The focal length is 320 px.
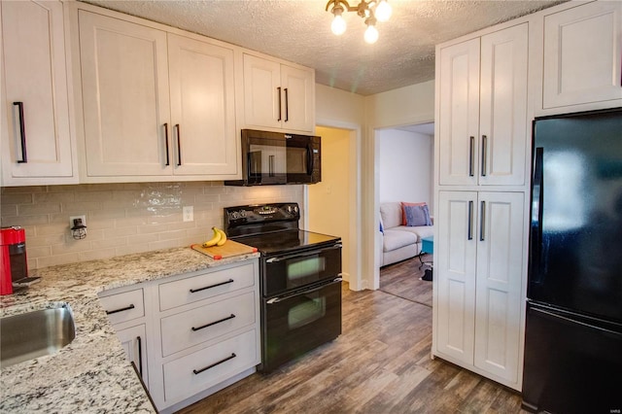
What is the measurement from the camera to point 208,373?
6.73 ft

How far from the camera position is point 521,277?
78.6 inches

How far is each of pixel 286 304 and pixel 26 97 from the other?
187cm

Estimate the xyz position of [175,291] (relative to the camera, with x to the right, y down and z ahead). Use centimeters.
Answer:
(-79, 49, 187)

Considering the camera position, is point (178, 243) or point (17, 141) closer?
point (17, 141)

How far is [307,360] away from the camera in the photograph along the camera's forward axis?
2.51m

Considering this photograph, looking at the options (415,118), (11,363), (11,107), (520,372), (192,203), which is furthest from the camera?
(415,118)

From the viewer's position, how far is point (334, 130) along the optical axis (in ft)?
13.3

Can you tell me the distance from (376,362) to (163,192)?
80.4 inches

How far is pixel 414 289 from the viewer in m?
4.05

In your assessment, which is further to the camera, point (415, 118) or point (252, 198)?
point (415, 118)

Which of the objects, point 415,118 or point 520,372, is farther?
point 415,118

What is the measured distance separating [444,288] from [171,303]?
1.87 meters

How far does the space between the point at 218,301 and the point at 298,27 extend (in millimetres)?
1824

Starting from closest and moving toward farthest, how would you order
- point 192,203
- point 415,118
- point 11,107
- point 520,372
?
point 11,107 < point 520,372 < point 192,203 < point 415,118

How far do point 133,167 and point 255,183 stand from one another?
2.63ft

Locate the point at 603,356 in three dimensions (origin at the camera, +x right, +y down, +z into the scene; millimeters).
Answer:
(1502, 767, 1655)

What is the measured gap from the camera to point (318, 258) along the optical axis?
250cm

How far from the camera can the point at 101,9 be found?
180 centimetres

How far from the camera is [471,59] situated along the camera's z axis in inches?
84.7

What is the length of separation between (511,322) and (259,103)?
90.8 inches

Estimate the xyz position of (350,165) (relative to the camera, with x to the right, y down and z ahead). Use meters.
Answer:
(0.47, -0.49, 3.86)

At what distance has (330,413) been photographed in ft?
6.40
